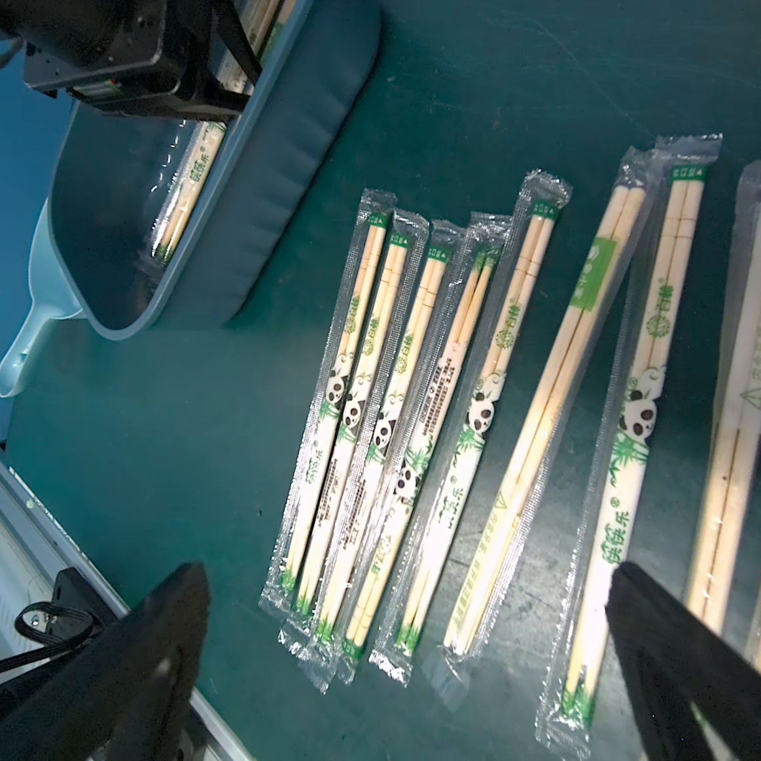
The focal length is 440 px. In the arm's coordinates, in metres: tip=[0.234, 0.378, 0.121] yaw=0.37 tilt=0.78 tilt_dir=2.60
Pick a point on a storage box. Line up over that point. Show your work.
Storage box: pixel (287, 146)
Spot straight below the gripper: (530, 511)
Gap right in the picture ≈ -0.111 m
Gap up in the picture ≈ 0.167 m
Picture right, in the arm's axes = (cos(yaw), sin(yaw)) = (cos(0.37), sin(0.37)) = (0.932, 0.362)
Picture up, in the arm's axes = (-sin(yaw), cos(yaw)) = (-0.362, 0.932)
Move = gap right × picture right + gap up × picture up = -0.111 × (0.932, 0.362) + 0.167 × (-0.362, 0.932) = (-0.164, 0.115) m
New position = tip + move = (0.234, 0.378) + (-0.164, 0.115) = (0.070, 0.493) m
Length of the move = √((-0.164)² + 0.115²) = 0.200 m
Already lined up (within 0.02 m)? 0.200 ≥ 0.02, so no
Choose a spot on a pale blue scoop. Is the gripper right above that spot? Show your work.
Pale blue scoop: pixel (21, 357)
Spot straight below the gripper: (530, 511)
Gap right in the picture ≈ -0.419 m
Gap up in the picture ≈ 0.079 m
Picture right, in the arm's axes = (cos(yaw), sin(yaw)) = (cos(0.37), sin(0.37)) = (0.932, 0.362)
Picture up, in the arm's axes = (-sin(yaw), cos(yaw)) = (-0.362, 0.932)
Move = gap right × picture right + gap up × picture up = -0.419 × (0.932, 0.362) + 0.079 × (-0.362, 0.932) = (-0.419, -0.078) m
New position = tip + move = (0.234, 0.378) + (-0.419, -0.078) = (-0.185, 0.300) m
Length of the move = √((-0.419)² + (-0.078)²) = 0.426 m
Lined up (within 0.02 m)? 0.426 ≥ 0.02, so no
